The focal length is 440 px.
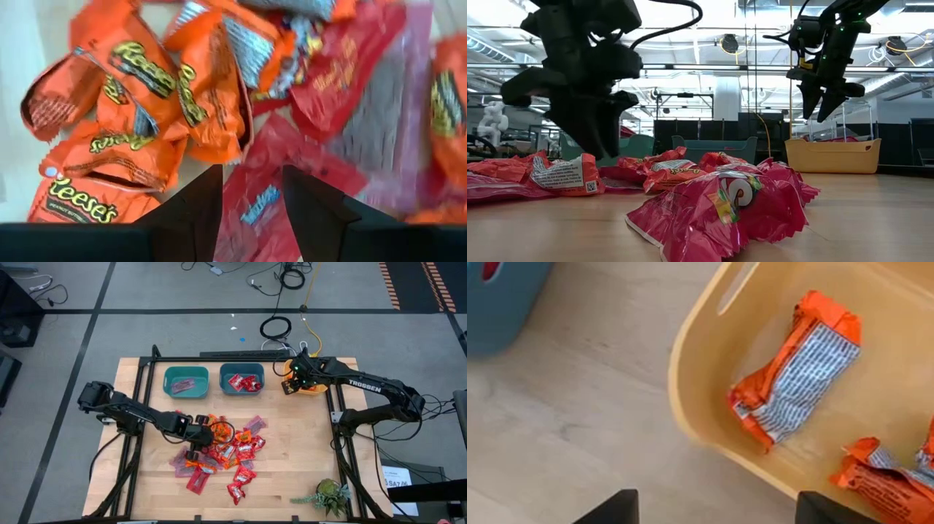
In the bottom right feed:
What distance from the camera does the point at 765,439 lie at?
21.4 centimetres

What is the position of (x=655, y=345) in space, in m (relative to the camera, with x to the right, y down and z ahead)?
(-0.025, -0.025, 0.237)

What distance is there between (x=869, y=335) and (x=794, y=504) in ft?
0.31

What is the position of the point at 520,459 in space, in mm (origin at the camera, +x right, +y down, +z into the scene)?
(-99, 37, 232)

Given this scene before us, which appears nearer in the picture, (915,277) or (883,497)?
(883,497)

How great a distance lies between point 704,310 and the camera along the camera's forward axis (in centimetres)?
15.9

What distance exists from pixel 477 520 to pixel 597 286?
146mm

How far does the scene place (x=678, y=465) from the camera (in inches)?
8.93

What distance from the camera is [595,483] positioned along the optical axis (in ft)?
0.75

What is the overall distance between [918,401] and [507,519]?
22.5 cm

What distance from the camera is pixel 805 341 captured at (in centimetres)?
20.9

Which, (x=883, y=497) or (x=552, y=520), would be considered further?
(x=552, y=520)

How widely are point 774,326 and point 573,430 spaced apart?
0.395 feet

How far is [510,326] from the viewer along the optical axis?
222mm

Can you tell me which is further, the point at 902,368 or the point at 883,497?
the point at 902,368

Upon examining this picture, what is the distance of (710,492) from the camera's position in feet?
0.73

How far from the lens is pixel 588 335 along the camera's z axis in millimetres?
240

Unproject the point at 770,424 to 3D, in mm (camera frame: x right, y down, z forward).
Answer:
(33, 16, 211)

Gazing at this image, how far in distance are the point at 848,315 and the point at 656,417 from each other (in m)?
0.11

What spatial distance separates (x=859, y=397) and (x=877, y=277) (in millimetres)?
63

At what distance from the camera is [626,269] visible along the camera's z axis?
0.801 ft
